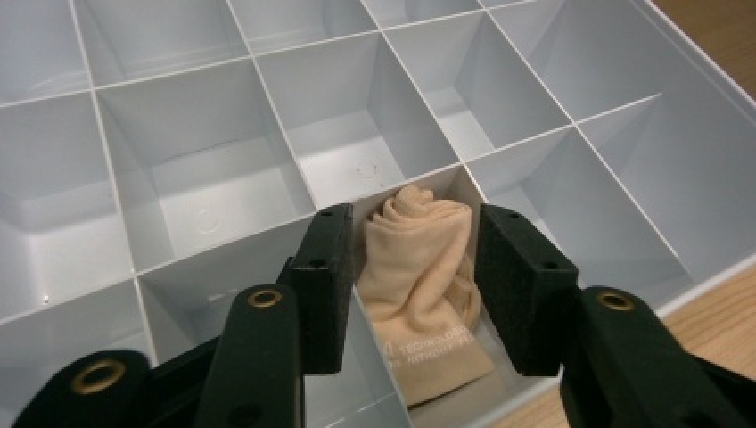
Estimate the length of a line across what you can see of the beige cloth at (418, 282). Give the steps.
Real size ≈ 7.8 cm
Opposite edges: (405, 188), (435, 397)
Size in the image = √((435 − 405)² + (397 − 188)²) = 211 px
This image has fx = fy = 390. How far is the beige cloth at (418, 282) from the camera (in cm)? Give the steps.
Distance from the camera = focal length × real size / size in the image = 390 × 7.8 / 211 = 14.4 cm
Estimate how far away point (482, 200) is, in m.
0.151
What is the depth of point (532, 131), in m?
0.199
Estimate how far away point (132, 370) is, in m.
0.054
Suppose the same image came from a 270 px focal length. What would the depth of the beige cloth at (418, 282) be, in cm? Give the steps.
Distance from the camera = focal length × real size / size in the image = 270 × 7.8 / 211 = 10.0 cm
